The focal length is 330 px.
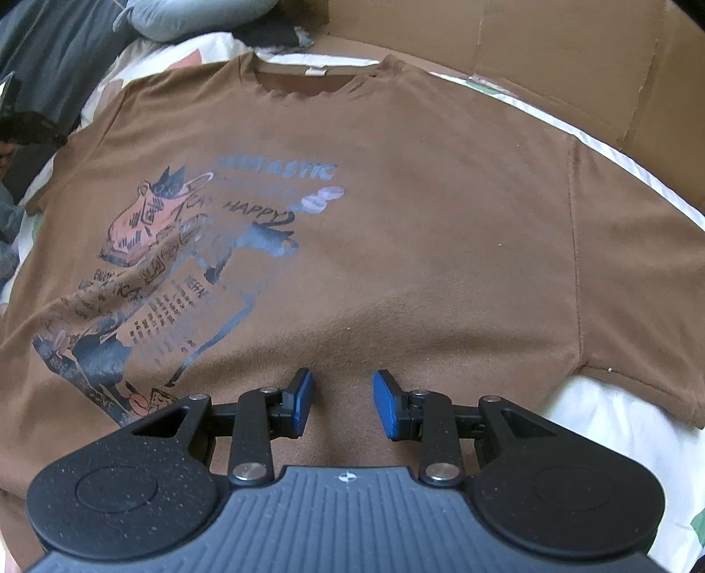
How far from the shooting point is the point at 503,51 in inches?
11.31

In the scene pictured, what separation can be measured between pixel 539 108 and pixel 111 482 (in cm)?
46.5

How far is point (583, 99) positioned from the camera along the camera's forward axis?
0.25 meters

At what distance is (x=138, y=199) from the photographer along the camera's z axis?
0.26 meters

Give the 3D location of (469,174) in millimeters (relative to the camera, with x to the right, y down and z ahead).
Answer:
(88, -92, 223)

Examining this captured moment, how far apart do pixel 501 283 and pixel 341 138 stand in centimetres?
17.8

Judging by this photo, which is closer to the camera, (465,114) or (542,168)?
(542,168)

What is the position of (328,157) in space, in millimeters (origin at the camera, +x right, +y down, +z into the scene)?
(-19, -113, 248)

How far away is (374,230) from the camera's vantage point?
0.21 meters

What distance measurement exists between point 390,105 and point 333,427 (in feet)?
0.91

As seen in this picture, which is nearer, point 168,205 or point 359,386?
point 359,386

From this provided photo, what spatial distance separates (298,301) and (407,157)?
14.3cm

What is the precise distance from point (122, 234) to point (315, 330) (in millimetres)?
214

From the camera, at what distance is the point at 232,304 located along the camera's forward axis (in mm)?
193

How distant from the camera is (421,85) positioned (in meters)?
0.28

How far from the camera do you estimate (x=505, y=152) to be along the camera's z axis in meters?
0.23

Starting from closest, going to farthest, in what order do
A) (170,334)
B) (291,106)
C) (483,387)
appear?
(483,387), (170,334), (291,106)

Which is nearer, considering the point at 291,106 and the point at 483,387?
the point at 483,387

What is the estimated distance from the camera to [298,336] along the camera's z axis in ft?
0.58

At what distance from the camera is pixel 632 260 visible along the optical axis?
6.94 inches

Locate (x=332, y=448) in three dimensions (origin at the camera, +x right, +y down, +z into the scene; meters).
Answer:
(-0.009, 0.073, 0.149)

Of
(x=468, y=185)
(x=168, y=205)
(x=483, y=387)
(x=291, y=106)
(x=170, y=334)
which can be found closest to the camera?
(x=483, y=387)

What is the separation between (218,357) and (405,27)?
50.0cm
